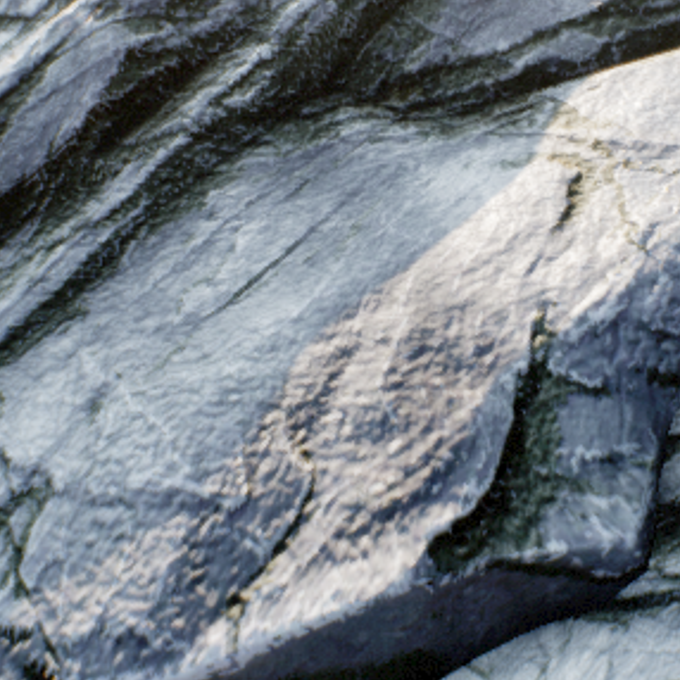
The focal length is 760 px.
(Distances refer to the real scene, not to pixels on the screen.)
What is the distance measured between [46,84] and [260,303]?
3926mm

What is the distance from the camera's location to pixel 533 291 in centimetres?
598

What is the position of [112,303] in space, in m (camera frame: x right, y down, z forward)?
(-2.09, -0.42, 7.59)

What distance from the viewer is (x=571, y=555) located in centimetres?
495

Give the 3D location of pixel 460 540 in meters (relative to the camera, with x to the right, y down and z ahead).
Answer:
(0.77, 1.18, 4.99)

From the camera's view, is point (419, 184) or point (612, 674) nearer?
point (612, 674)

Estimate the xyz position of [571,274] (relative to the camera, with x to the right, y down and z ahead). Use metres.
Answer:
(1.88, -0.54, 6.00)

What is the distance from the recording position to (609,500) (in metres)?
5.06

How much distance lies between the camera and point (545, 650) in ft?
17.7

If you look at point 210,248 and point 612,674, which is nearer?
point 612,674

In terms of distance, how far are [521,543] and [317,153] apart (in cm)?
483

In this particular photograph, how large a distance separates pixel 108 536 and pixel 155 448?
64 centimetres

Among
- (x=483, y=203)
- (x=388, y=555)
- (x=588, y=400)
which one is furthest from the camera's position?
(x=483, y=203)

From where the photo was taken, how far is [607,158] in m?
6.94

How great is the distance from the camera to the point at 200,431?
6135 millimetres

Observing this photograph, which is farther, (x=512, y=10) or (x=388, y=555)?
(x=512, y=10)

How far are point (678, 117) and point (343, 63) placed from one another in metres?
4.16

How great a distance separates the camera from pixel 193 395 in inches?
252

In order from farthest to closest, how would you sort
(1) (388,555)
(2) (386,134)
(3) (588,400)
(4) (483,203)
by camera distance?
(2) (386,134)
(4) (483,203)
(3) (588,400)
(1) (388,555)

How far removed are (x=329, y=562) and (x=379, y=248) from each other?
2.75 metres

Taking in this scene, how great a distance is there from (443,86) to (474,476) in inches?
210

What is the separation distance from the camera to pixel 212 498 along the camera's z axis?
5.75m

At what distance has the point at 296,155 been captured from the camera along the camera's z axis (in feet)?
27.2
